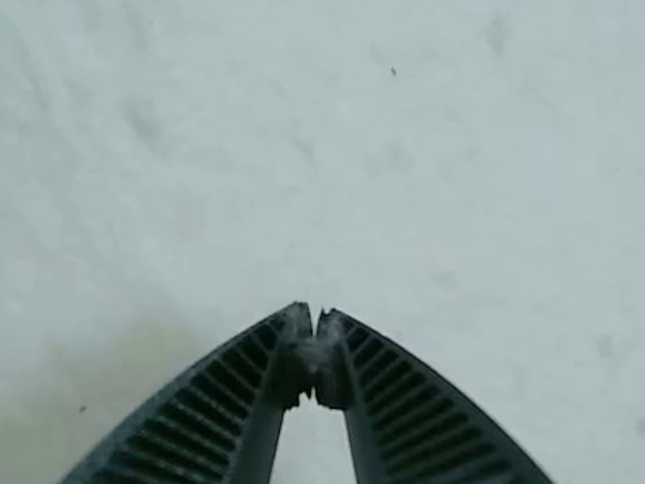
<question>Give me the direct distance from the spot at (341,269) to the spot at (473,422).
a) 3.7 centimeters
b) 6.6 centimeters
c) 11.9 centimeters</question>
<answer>b</answer>
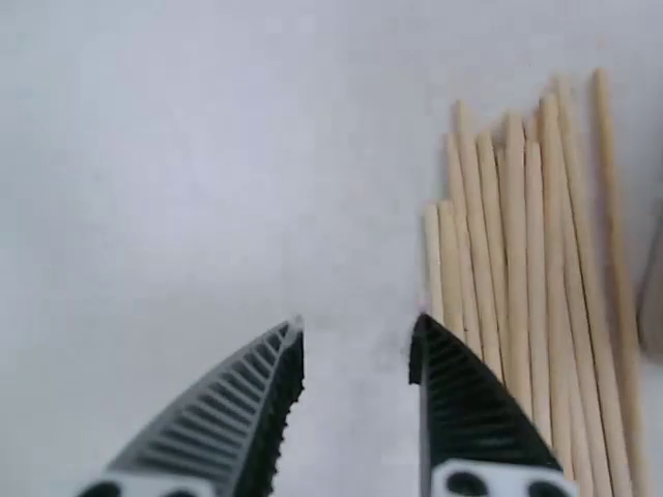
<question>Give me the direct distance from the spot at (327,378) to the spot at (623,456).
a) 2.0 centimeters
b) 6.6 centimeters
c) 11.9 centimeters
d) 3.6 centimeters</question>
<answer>c</answer>
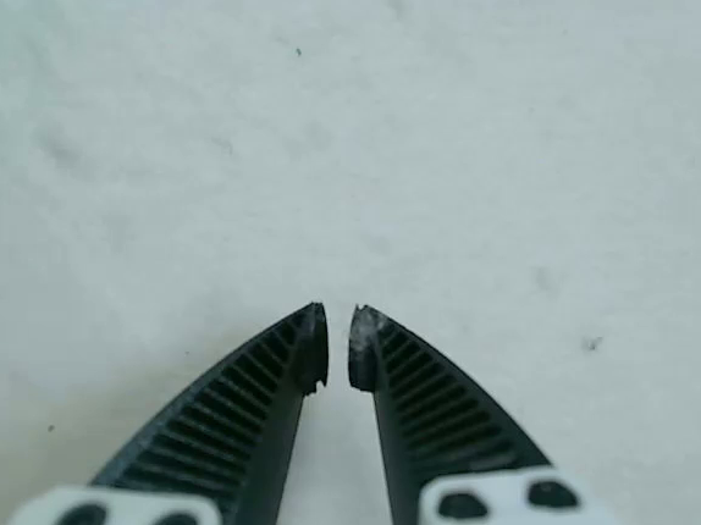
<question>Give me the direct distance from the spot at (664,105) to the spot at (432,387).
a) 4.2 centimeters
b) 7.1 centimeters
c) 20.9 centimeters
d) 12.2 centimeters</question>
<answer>d</answer>
